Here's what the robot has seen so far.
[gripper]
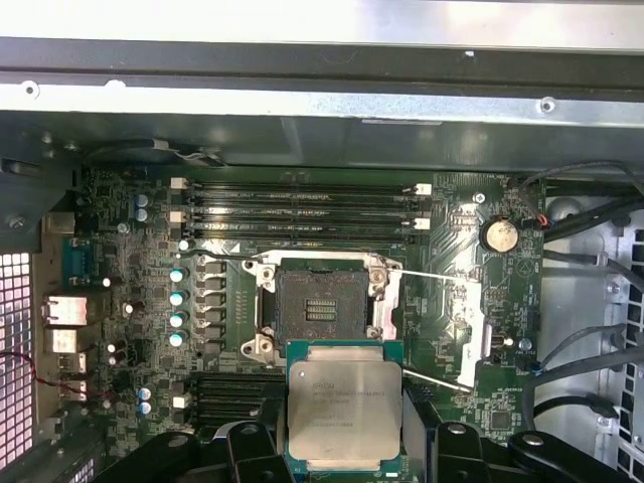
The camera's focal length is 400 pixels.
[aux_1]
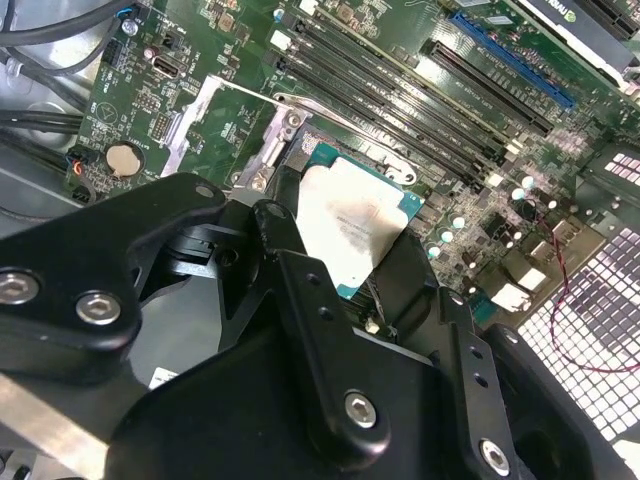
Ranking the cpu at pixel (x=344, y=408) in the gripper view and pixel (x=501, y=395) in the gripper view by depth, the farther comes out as pixel (x=501, y=395) in the gripper view.
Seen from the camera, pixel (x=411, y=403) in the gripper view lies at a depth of 5.2 inches.
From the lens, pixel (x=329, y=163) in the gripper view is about 9.7 inches away.
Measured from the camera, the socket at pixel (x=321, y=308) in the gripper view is 10.2 inches away.
